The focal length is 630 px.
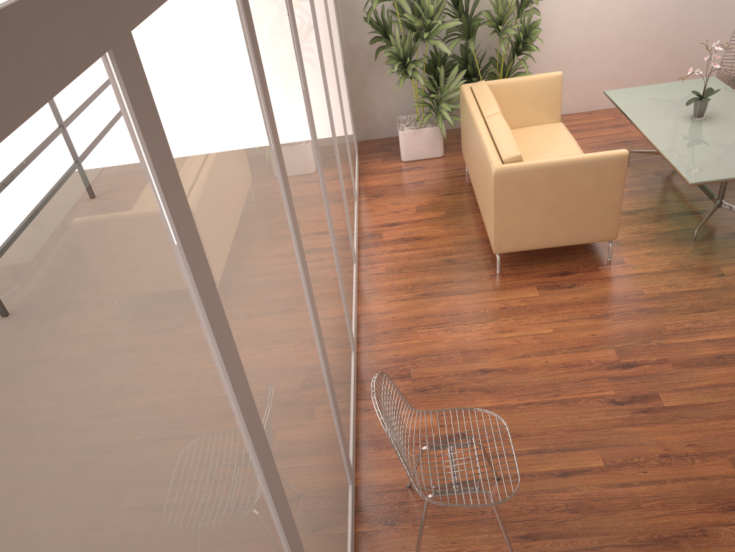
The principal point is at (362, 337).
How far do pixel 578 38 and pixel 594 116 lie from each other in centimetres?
78

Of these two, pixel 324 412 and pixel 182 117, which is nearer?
pixel 182 117

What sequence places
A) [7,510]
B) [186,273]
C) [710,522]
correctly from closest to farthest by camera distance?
[7,510] < [186,273] < [710,522]

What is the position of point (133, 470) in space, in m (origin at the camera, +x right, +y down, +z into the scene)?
(-0.31, 0.18, 0.84)

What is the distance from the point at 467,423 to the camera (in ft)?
11.4

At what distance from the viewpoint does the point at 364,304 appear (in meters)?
4.48

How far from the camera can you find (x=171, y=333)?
1.02m

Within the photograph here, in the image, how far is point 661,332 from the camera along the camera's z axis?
3837 mm

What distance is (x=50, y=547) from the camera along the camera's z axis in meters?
0.65

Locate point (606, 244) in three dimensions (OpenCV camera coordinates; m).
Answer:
(1.79, -0.68, 4.66)

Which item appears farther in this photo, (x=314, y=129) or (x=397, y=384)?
(x=397, y=384)

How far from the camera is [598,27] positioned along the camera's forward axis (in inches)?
243

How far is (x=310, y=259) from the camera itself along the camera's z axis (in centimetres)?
257

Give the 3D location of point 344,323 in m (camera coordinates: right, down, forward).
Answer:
(-0.11, -0.08, 3.56)

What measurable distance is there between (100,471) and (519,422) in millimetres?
2921

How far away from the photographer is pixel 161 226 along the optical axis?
1029 mm

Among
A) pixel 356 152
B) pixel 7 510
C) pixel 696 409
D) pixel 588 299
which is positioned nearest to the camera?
pixel 7 510

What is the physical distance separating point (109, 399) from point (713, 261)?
4.48 metres

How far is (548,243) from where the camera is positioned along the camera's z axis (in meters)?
4.40

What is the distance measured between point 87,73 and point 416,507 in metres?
2.62

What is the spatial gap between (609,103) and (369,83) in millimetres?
2524

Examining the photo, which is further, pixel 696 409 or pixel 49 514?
pixel 696 409

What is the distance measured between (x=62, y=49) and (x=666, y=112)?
524 cm
